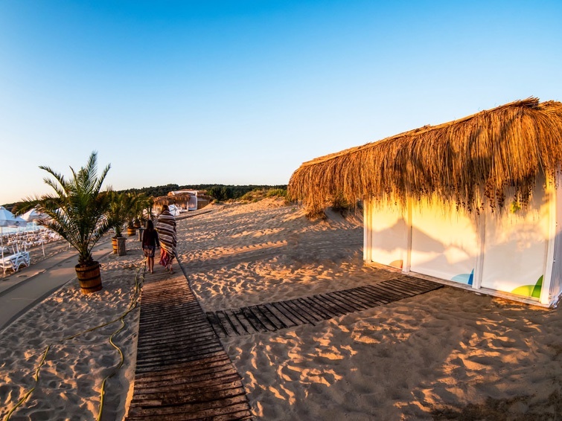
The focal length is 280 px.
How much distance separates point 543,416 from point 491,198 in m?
3.36

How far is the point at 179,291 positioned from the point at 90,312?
5.10 ft

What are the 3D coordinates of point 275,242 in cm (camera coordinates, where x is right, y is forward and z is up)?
(-20, 1070, -125)

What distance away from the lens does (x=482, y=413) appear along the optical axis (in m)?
2.27

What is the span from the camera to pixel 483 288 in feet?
16.0

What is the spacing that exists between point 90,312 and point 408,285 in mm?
5954

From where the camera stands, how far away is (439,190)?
5.24m

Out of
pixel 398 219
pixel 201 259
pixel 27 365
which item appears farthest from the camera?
pixel 201 259

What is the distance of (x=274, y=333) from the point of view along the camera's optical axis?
3827 millimetres

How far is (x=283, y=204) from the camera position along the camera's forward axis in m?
22.5

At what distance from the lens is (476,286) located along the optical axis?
4.92m

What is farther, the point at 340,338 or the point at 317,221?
the point at 317,221

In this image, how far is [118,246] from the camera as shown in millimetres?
10349

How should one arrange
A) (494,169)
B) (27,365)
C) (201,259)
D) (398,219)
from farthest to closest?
1. (201,259)
2. (398,219)
3. (494,169)
4. (27,365)

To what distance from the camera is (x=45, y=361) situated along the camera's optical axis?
3410 millimetres

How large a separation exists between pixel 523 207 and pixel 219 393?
5.05 m

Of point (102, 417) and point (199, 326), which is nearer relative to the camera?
point (102, 417)

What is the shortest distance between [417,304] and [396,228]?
2.13 m

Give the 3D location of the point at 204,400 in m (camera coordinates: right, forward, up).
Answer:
(-0.71, 2.60, -1.77)

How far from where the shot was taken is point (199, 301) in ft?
17.1

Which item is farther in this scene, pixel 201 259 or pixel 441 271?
pixel 201 259

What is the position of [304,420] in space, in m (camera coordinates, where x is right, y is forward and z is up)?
(0.20, 2.34, -1.76)

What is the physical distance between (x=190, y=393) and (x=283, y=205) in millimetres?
19846
